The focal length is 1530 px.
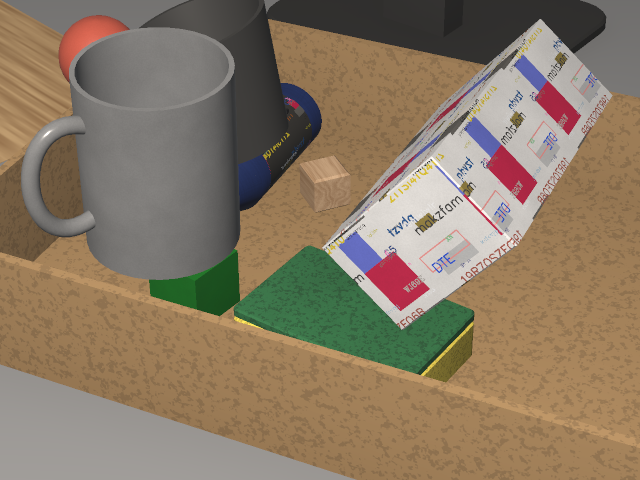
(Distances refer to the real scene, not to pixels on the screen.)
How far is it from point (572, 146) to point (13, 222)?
1.057ft

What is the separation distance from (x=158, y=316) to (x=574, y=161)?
324 mm

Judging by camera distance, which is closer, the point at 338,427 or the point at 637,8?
the point at 338,427

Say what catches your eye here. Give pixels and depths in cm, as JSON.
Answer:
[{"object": "cube", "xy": [325, 183], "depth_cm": 94.3}, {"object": "box", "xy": [470, 177], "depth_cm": 75.6}]

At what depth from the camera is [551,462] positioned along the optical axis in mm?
702

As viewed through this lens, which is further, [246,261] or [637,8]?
[637,8]

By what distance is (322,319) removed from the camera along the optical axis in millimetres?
816

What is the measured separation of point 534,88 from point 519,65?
1.5cm

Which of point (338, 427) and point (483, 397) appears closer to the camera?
point (483, 397)

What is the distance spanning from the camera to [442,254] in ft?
2.529

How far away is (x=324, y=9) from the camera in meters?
1.166

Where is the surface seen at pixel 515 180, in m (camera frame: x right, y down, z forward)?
(0.100, -0.030, 0.778)

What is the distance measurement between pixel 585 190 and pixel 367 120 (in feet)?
0.499

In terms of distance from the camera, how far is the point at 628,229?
3.073ft

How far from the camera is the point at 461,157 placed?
76.0 centimetres

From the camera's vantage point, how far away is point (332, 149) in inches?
39.97

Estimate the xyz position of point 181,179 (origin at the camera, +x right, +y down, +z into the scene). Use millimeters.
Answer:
(-73, -32, 803)

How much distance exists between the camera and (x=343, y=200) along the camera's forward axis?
95.6 centimetres
